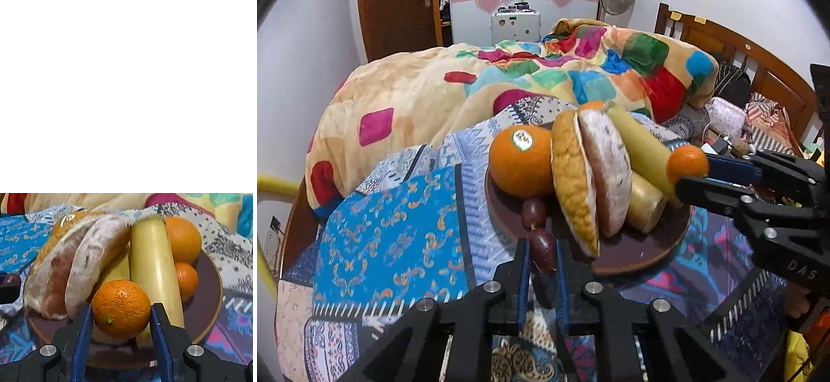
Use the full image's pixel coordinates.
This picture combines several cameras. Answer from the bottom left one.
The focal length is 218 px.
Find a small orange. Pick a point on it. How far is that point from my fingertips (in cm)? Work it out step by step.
Where the fingertips would meet: at (120, 317), depth ≈ 12.9 cm
Small orange: at (121, 309), depth ≈ 11.0 cm
Forward = object depth − fingertip depth = 11.0 − 12.9 = -1.9 cm
Right of the fingertips ≈ 0.0 cm
Down from the fingertips ≈ -1.0 cm
Straight-line distance = √(forward² + right² + down²) = √((-1.9)² + 0.0² + (-1.0)²) = 2.1 cm
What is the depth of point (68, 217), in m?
0.215
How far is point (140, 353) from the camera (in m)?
0.149
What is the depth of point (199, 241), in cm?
20.8
